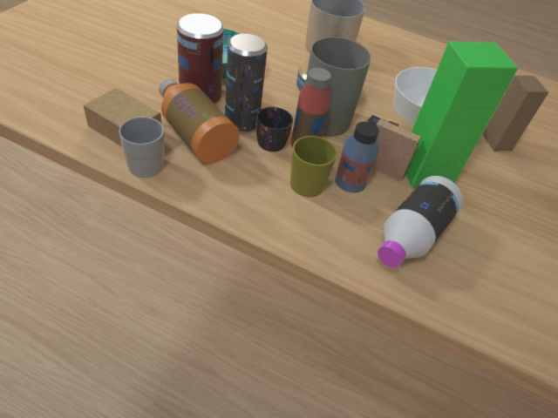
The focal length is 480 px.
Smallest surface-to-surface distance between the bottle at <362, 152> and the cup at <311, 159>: 1.3 cm
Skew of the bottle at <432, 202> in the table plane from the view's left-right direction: 51 degrees
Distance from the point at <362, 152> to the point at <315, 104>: 9.4 cm
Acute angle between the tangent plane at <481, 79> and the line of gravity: 0 degrees
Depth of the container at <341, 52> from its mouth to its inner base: 11.3 cm
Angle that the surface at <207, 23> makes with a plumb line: 90 degrees
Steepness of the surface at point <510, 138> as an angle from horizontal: 90 degrees
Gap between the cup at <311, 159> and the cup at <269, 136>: 4.3 cm
